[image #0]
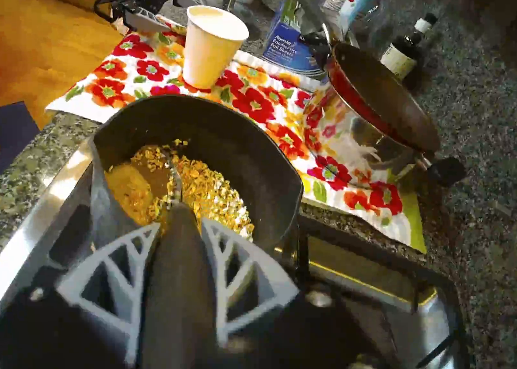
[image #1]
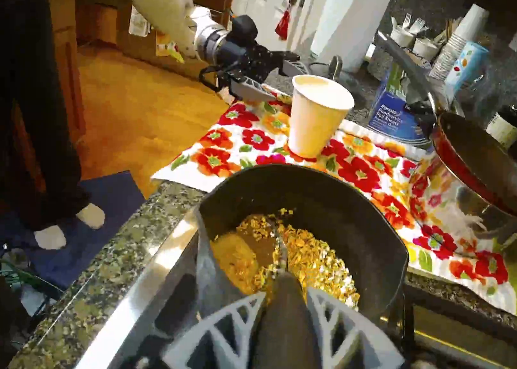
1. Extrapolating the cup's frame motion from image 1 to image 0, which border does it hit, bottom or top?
Top
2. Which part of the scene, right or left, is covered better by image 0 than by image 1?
Right
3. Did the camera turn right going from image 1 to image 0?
Yes
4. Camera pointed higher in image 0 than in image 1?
No
